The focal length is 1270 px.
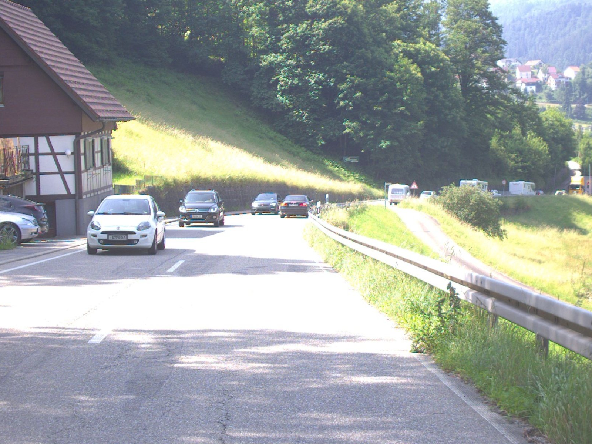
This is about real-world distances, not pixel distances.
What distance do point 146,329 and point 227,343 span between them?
5.35 feet

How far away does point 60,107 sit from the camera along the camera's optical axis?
141 feet

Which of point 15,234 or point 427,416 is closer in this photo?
point 427,416

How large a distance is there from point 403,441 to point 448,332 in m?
4.27

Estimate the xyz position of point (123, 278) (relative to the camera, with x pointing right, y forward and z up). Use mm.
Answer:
(-3064, 22500, -1004)

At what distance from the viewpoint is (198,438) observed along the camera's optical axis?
318 inches

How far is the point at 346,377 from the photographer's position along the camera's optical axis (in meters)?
10.8

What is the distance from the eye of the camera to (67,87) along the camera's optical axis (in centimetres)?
4307

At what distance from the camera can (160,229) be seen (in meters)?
31.4

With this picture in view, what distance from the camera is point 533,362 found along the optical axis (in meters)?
10.0

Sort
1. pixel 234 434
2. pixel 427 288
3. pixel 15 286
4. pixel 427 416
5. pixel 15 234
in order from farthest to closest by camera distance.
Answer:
pixel 15 234, pixel 15 286, pixel 427 288, pixel 427 416, pixel 234 434

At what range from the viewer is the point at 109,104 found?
146 ft

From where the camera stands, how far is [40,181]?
43.5 m

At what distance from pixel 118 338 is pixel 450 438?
603 cm

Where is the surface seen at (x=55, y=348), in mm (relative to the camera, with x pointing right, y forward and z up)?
(-2386, 12540, -1249)

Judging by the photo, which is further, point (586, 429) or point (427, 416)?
point (427, 416)

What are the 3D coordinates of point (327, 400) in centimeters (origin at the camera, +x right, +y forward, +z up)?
(24, 962, -134)

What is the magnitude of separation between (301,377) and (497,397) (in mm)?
1846

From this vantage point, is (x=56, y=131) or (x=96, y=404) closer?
(x=96, y=404)

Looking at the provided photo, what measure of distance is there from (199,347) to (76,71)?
3312cm

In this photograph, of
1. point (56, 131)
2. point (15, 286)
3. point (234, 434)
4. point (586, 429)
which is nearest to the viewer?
point (586, 429)

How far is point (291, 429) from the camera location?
8.47 m

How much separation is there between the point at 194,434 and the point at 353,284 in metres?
13.6
